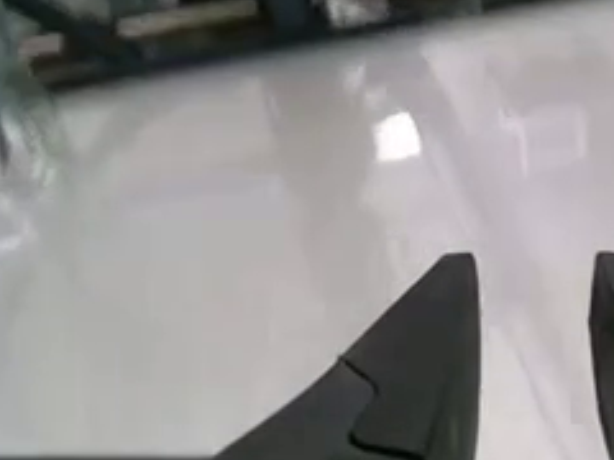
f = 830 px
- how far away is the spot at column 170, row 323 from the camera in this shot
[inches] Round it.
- About 18 in from the camera.
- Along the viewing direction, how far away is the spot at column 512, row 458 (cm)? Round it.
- About 33 cm from the camera.
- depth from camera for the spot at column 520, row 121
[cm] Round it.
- The spot at column 520, row 121 sits about 53 cm away.
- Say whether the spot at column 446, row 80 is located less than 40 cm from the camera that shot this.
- No.
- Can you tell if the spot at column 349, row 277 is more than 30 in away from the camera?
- No.
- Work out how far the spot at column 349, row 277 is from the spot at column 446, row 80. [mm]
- Just about 222 mm.
